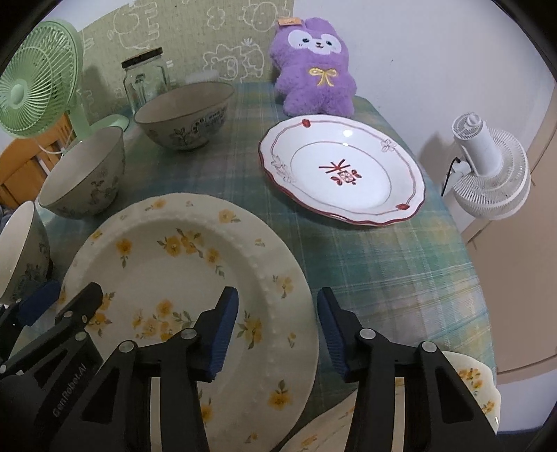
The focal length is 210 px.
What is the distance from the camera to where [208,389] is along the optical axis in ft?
0.346

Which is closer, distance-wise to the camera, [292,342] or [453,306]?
[292,342]

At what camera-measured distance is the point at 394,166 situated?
0.214 m

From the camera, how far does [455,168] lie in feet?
1.237

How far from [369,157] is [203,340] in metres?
0.257

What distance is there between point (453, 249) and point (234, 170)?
260 mm

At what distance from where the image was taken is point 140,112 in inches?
7.55

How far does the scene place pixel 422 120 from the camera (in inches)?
16.86

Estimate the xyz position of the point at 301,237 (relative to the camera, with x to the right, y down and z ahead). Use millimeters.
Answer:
(21, 0, 180)

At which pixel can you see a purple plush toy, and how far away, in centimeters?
(313,63), 23.9 centimeters

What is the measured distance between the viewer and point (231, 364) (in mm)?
115

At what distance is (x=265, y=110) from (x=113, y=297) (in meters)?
0.337

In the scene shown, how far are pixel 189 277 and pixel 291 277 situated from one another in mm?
76

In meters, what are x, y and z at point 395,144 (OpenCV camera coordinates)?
(0.147, -0.116, 0.219)

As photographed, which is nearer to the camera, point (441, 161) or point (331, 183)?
point (331, 183)

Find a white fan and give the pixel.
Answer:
(487, 170)

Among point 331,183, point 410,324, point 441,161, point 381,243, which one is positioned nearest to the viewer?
point 410,324

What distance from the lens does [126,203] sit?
0.199m

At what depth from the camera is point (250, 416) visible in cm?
8.3
